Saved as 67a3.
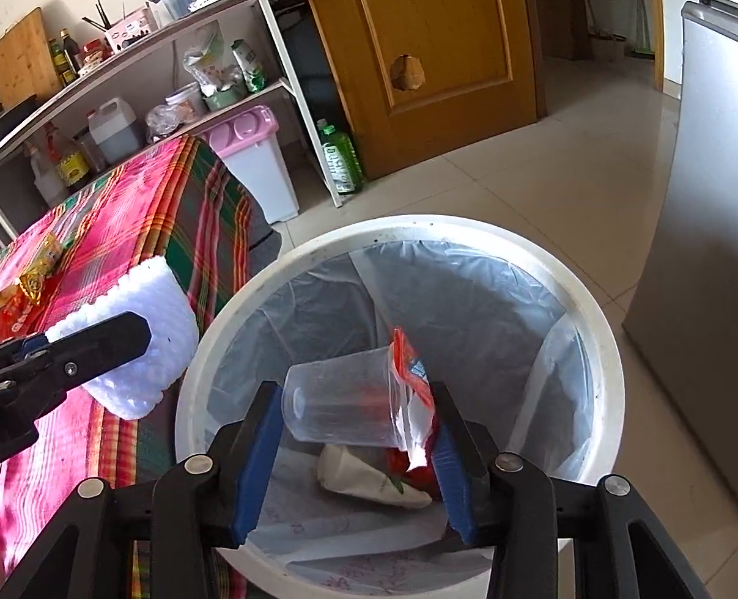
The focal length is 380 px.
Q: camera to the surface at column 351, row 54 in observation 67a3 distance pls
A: 92.5 cm
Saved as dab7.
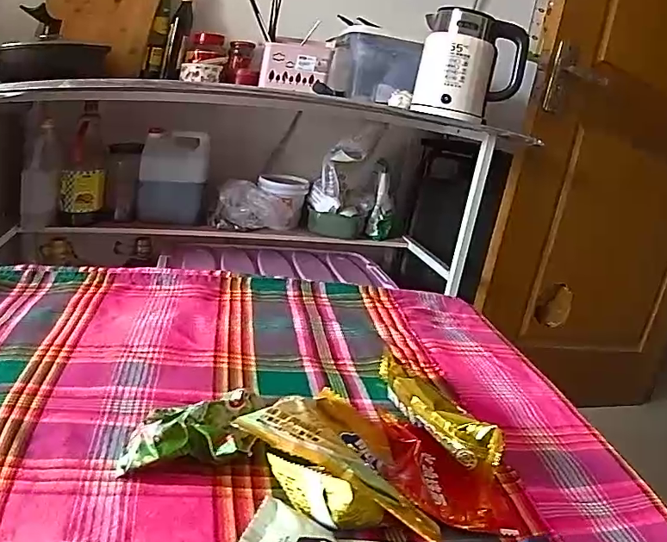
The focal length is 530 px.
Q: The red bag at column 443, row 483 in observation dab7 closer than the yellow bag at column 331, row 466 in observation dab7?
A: No
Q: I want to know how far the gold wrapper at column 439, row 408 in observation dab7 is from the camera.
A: 30.9 cm
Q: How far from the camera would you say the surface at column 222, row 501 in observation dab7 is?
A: 23.8 cm
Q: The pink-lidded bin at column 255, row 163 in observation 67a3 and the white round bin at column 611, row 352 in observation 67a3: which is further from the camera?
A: The pink-lidded bin
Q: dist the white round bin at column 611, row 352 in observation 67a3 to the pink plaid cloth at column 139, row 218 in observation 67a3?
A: 37.1 cm
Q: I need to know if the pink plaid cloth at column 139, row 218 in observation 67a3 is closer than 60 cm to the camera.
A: Yes
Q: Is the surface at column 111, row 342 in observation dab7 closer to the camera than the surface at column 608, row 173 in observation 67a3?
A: Yes
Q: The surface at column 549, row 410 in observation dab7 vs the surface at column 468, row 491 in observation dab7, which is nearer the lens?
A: The surface at column 468, row 491 in observation dab7
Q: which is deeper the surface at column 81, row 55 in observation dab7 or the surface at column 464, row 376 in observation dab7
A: The surface at column 81, row 55 in observation dab7
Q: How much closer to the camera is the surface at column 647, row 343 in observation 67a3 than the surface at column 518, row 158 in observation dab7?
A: 60.5 cm
